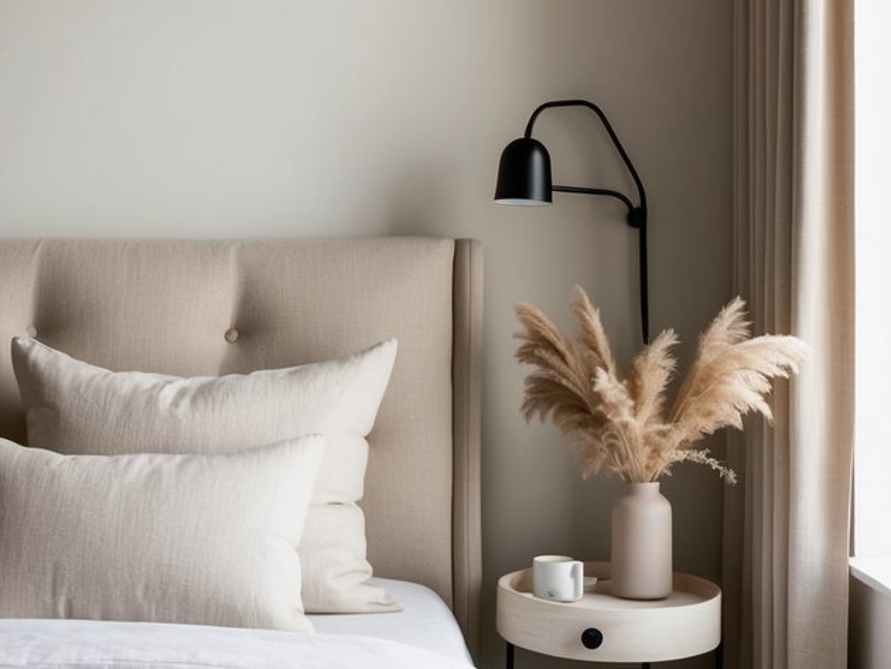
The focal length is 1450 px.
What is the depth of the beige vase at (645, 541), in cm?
255.7
